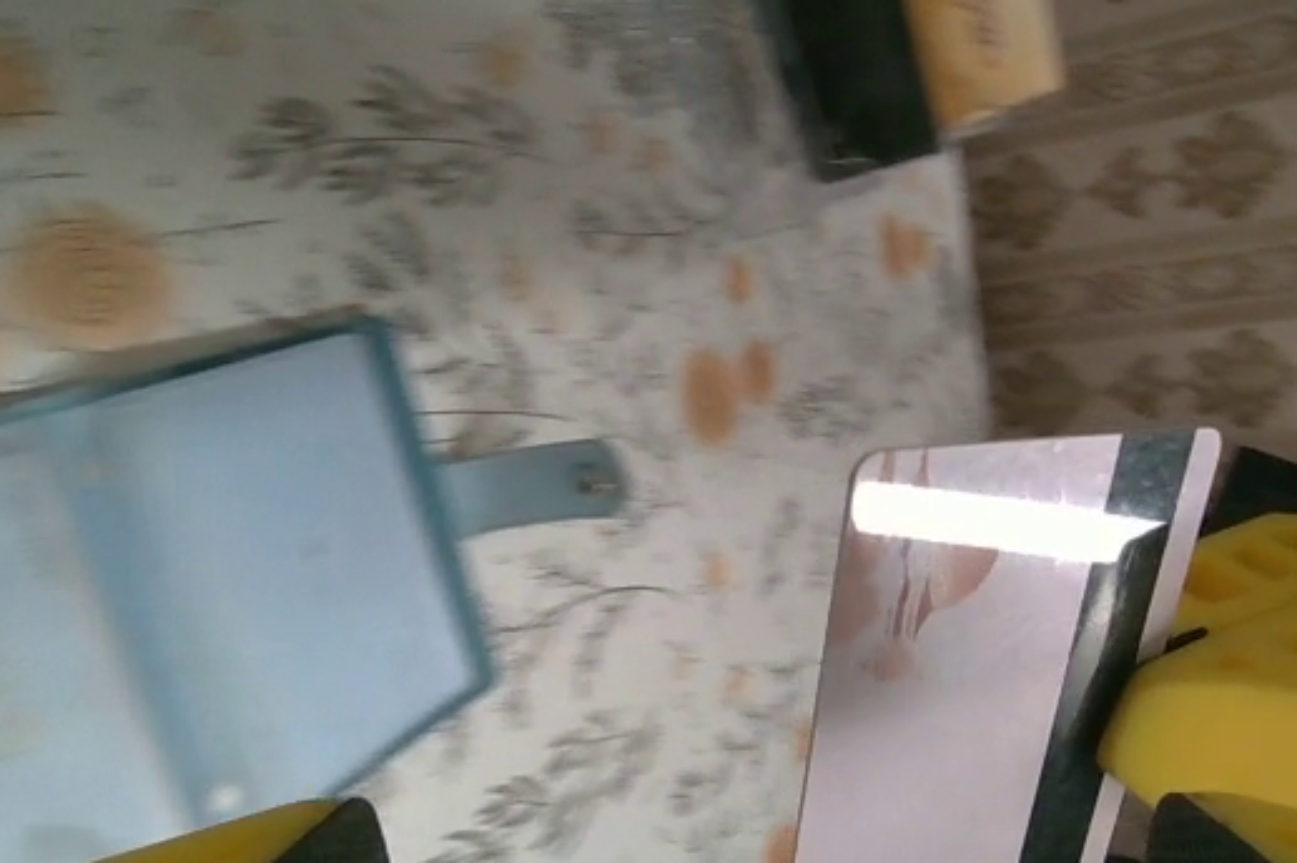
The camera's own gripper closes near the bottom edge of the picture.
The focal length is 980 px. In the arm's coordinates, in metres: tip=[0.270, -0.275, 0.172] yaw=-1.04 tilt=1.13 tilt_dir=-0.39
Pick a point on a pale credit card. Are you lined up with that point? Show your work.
Pale credit card: at (964, 733)
Where the gripper would land, going straight down: (28, 742)
Error right in the image ≈ 0.029 m
Error up in the image ≈ 0.007 m
Image right, in the arm's axes = (cos(yaw), sin(yaw)) = (cos(-1.04), sin(-1.04)) = (0.506, -0.862)
Image up, in the arm's axes = (-sin(yaw), cos(yaw)) = (0.862, 0.506)
Move = error right × image right + error up × image up = 0.029 × (0.506, -0.862) + 0.007 × (0.862, 0.506) = (0.021, -0.021) m
Goal = tip + move = (0.270, -0.275) + (0.021, -0.021) = (0.291, -0.296) m
Distance to move = √(0.021² + (-0.021)²) = 0.030 m
Lined up (within 0.02 m)? 0.030 ≥ 0.02, so no
